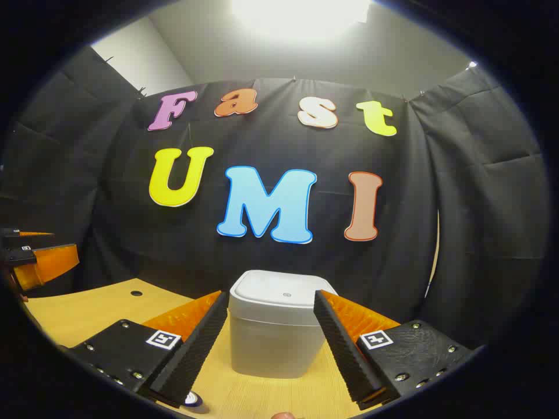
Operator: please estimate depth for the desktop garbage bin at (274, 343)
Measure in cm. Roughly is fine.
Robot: 25 cm
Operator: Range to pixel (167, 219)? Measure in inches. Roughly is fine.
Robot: 26 in
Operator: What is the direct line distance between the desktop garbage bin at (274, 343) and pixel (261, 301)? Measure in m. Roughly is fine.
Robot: 0.11 m
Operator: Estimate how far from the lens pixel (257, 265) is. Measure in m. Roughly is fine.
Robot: 0.65 m
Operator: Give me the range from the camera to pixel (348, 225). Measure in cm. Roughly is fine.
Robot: 66 cm
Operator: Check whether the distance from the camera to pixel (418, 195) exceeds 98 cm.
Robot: nope
